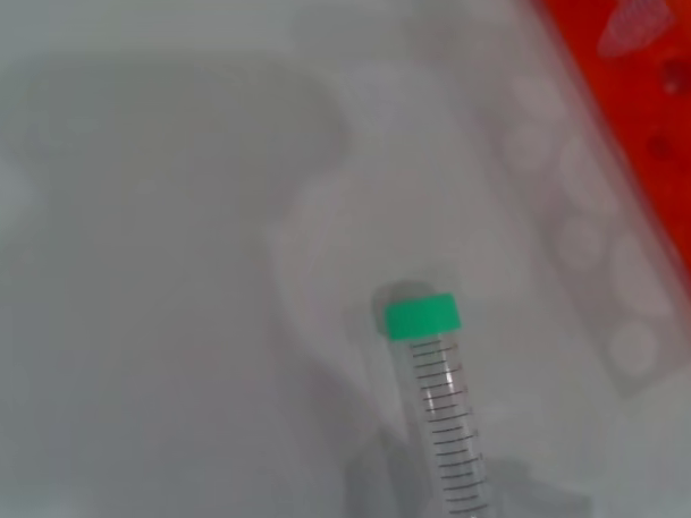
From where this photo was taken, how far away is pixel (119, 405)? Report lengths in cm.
About 18.3 cm.
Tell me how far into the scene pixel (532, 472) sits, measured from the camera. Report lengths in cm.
About 21.3 cm.
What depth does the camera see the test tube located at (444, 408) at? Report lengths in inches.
About 8.1 in.
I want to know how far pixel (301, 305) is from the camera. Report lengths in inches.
About 8.0 in.
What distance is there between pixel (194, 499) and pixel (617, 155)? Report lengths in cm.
About 17.6 cm.
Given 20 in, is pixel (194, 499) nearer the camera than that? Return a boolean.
True
